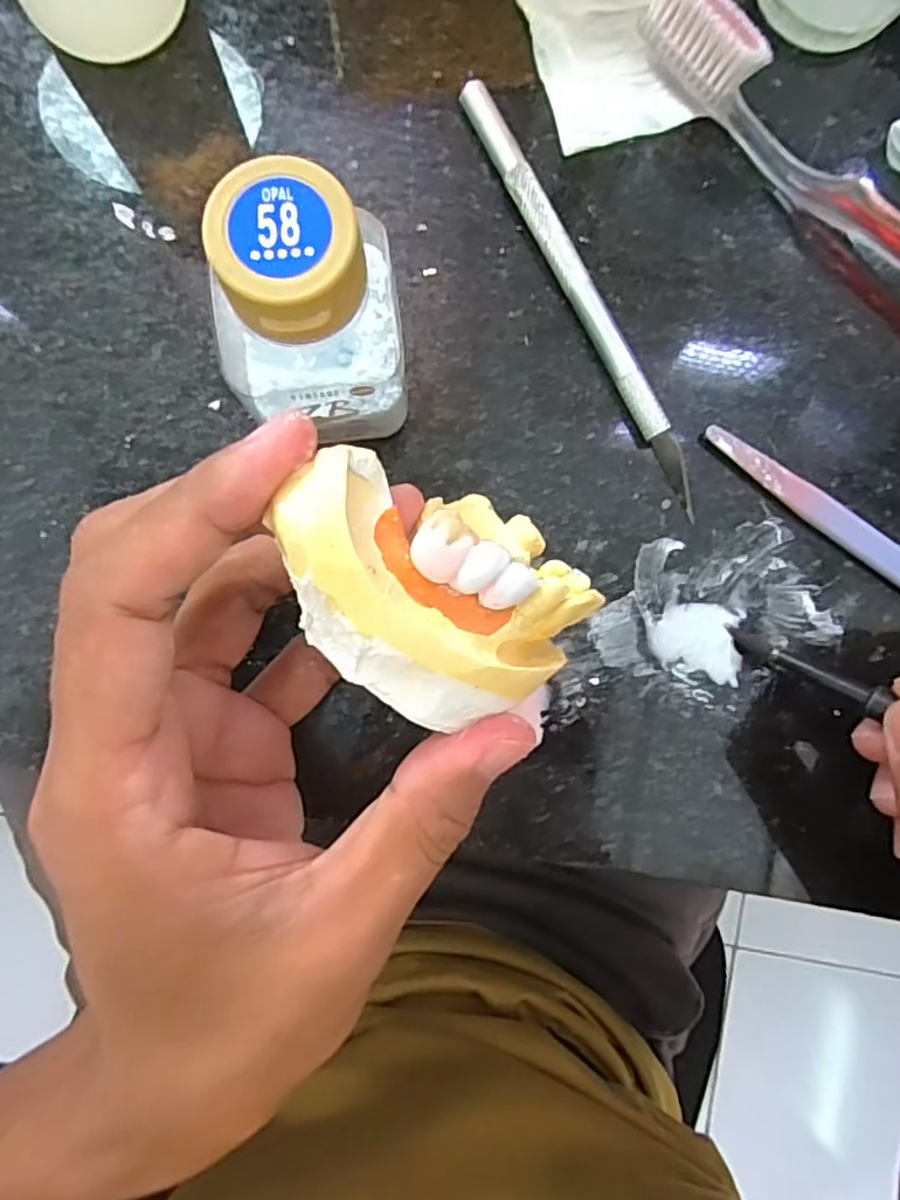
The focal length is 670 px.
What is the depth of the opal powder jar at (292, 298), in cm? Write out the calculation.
Edge pixels: (283, 155), (325, 442)
Physical size across the view ≈ 6.9 cm
Size in the image = √((325 − 283)² + (442 − 155)²) = 290 px
Depth = focal length × physical size ÷ size in the image = 670 × 6.9 ÷ 290 = 15.9 cm
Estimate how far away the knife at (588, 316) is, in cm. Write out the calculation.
Edge pixels: (467, 82), (689, 491)
Physical size across the view ≈ 13.6 cm
Size in the image = √((689 − 467)² + (491 − 82)²) = 465 px
Depth = focal length × physical size ÷ size in the image = 670 × 13.6 ÷ 465 = 19.6 cm
